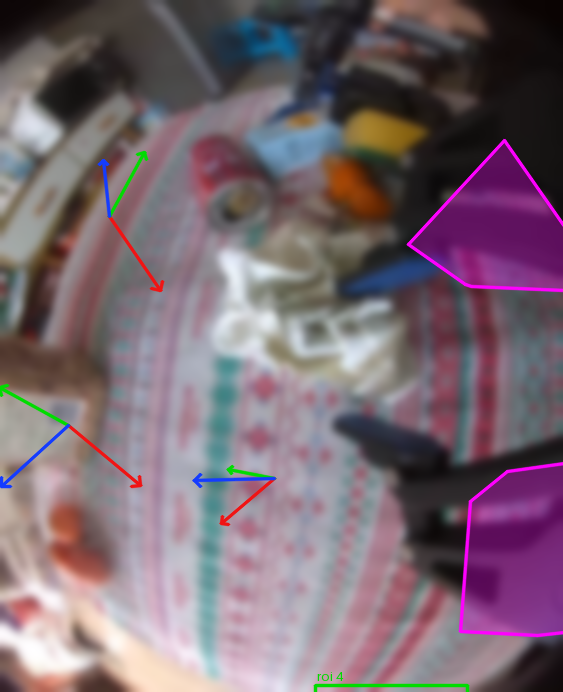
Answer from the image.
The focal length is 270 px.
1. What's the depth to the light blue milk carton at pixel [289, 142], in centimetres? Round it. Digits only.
15
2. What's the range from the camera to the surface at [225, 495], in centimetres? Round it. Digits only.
14
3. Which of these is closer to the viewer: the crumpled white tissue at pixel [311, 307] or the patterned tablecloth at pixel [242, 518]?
crumpled white tissue
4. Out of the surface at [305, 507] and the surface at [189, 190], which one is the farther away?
surface at [189, 190]
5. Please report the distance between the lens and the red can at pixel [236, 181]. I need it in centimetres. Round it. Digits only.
13
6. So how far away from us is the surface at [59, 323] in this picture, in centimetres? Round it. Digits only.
22
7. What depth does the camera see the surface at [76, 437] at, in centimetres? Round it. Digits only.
16
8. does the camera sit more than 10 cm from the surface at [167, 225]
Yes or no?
yes
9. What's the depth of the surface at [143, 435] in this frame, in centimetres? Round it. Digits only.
16
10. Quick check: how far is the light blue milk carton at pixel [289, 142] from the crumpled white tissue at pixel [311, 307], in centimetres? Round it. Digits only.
14
